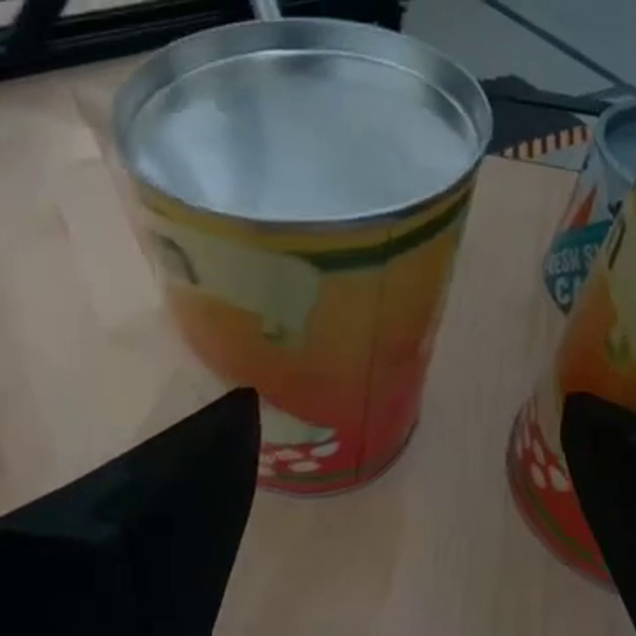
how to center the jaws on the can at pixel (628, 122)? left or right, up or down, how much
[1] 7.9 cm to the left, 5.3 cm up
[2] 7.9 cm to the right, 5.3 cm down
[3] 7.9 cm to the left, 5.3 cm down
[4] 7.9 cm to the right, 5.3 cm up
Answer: [4] 7.9 cm to the right, 5.3 cm up
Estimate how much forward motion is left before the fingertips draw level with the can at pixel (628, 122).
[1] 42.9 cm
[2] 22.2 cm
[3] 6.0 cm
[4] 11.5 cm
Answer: [4] 11.5 cm
